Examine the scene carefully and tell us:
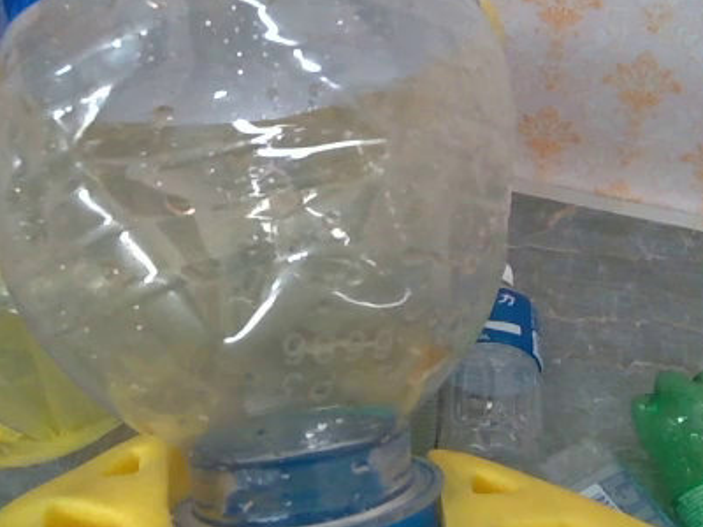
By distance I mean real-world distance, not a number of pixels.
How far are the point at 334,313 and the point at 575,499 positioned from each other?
37 mm

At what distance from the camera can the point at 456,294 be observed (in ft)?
0.23

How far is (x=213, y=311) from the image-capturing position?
64 mm

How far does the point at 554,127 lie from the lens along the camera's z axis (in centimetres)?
60.7

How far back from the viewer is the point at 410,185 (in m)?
0.07

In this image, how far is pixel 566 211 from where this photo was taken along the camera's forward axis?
595 mm

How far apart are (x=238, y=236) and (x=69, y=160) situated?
0.063ft

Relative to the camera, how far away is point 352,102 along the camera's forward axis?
0.06m

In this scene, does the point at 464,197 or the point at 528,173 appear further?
the point at 528,173

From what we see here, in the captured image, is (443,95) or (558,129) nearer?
(443,95)

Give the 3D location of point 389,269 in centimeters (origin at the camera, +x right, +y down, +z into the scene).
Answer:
(0.4, 0.1, 6.6)

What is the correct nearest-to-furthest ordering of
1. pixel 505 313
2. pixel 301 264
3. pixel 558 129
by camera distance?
pixel 301 264, pixel 505 313, pixel 558 129

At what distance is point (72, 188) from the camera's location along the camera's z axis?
6.6 cm

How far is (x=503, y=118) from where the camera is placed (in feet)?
0.24

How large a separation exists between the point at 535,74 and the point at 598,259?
16.5cm

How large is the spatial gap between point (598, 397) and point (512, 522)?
1.385 ft

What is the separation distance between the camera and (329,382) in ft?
0.22

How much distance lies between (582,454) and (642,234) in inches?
9.87

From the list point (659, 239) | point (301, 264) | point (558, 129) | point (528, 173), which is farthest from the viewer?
point (528, 173)

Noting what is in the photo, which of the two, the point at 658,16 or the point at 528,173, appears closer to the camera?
the point at 658,16

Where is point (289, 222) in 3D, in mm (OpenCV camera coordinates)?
(-6, -4, 63)

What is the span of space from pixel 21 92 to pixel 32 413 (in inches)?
7.66

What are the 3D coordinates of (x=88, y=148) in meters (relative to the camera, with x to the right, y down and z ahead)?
(-0.026, -0.011, 0.066)
